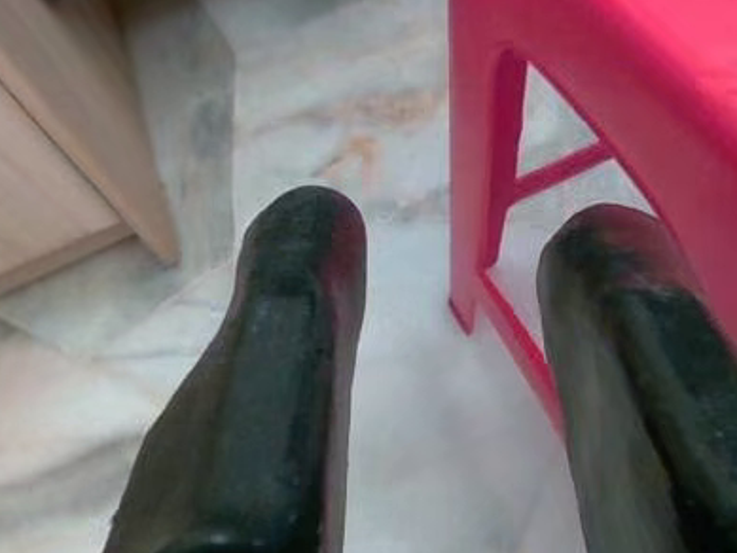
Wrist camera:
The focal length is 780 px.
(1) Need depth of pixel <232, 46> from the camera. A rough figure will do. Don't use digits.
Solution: ninety-five centimetres
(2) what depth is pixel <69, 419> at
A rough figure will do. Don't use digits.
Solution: seventy-four centimetres
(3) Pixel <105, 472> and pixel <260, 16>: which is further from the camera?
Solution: pixel <260, 16>
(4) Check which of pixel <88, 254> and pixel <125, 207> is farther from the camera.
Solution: pixel <88, 254>
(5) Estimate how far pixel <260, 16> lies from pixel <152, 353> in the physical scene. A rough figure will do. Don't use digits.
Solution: forty-six centimetres
